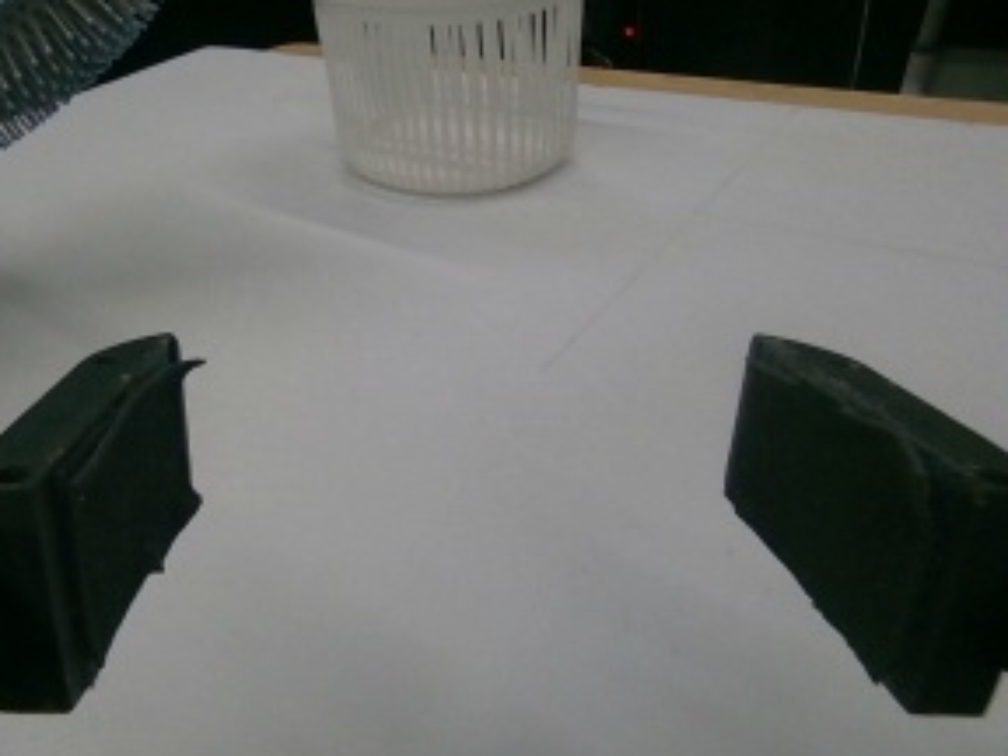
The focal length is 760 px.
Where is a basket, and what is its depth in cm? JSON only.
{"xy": [446, 26], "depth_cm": 31.5}
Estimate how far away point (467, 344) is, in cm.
26.6
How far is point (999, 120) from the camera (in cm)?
41.6
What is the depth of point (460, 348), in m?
0.265
